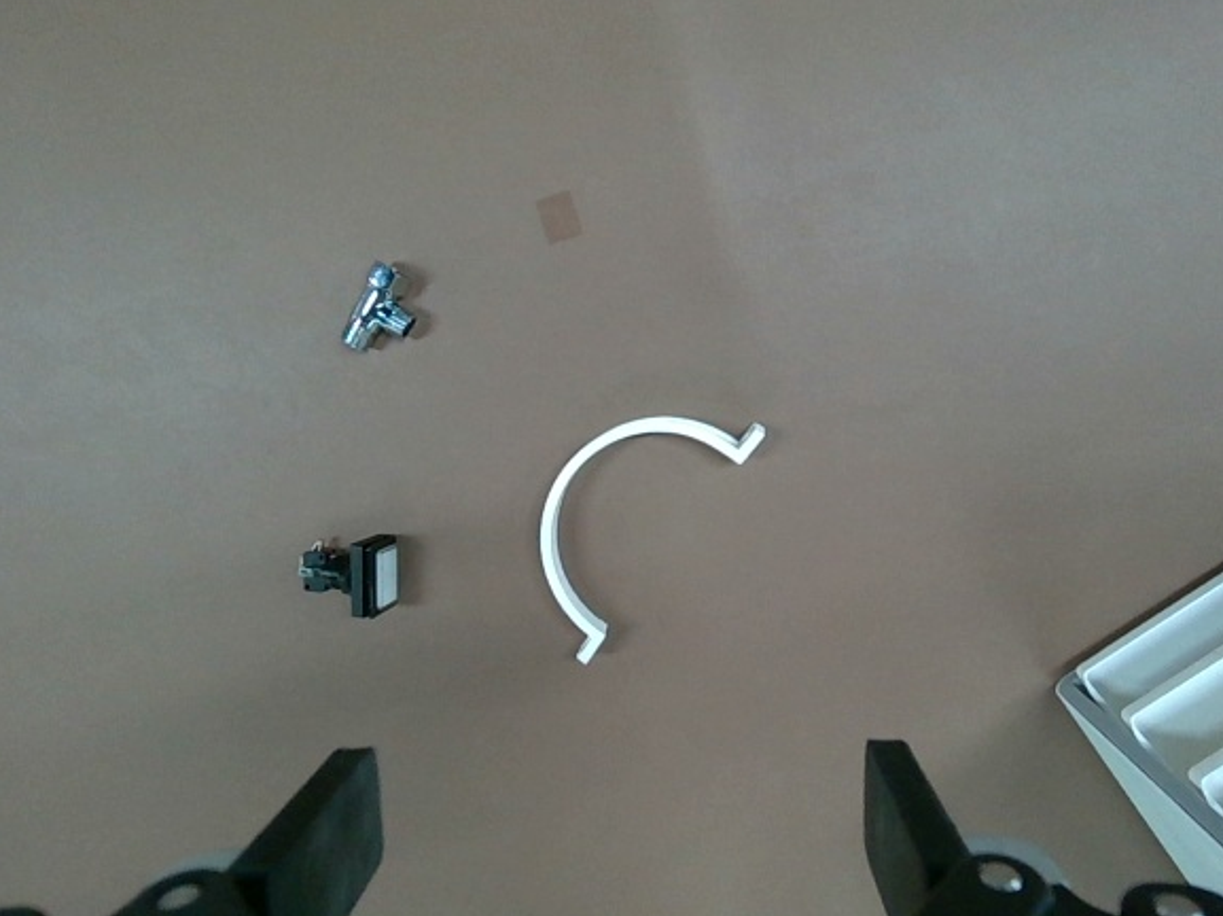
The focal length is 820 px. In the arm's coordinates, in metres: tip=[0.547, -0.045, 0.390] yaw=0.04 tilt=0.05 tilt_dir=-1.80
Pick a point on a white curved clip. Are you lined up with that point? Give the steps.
White curved clip: at (736, 450)
Where the gripper would land: (672, 460)
Gap right in the picture ~ 0.042 m
Gap up in the picture ~ 0.009 m
Picture right, in the arm's axes = (cos(yaw), sin(yaw)) = (cos(0.04), sin(0.04)) = (0.999, 0.040)
Picture up, in the arm's axes = (-sin(yaw), cos(yaw)) = (-0.040, 0.999)
Move = gap right * picture right + gap up * picture up = 0.042 * (0.999, 0.040) + 0.009 * (-0.040, 0.999) = (0.042, 0.011) m
New position = tip + move = (0.547, -0.045) + (0.042, 0.011) = (0.589, -0.034) m
Distance to move = sqrt(0.042**2 + 0.011**2) = 0.043 m
Lined up (within 0.02 m)? 0.043 >= 0.02, so no
